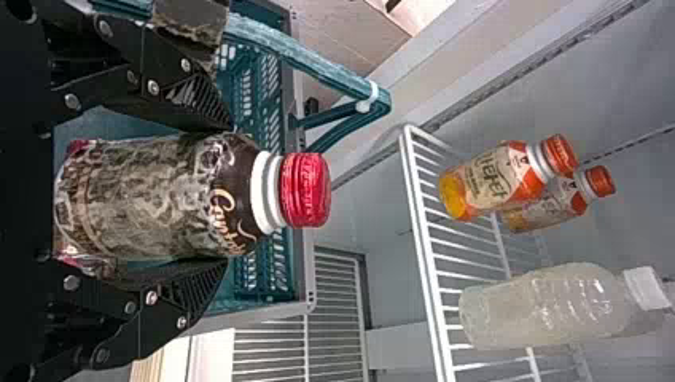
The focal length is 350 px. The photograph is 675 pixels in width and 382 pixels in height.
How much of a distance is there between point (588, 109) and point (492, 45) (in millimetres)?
192

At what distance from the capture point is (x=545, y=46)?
327mm

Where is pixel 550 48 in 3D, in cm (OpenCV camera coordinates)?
(20.0, -13.6, 33.0)

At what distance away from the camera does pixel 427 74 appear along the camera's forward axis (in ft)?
1.145

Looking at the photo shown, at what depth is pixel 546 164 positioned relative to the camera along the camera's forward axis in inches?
12.76

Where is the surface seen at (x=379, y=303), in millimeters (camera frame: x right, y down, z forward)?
(91, 282, 855)

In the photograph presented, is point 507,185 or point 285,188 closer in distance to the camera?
point 285,188

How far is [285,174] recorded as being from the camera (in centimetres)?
17.7

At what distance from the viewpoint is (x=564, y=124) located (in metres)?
0.447

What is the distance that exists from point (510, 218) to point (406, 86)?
242 mm

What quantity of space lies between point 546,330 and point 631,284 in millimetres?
71

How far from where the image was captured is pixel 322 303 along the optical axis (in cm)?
79.7

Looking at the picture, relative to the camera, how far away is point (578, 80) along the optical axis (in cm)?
37.4

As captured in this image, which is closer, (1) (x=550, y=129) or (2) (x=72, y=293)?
(2) (x=72, y=293)

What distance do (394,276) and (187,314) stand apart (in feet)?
2.419

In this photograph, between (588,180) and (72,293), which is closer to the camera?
(72,293)

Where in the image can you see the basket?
[266,269]

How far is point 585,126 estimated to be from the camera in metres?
0.455
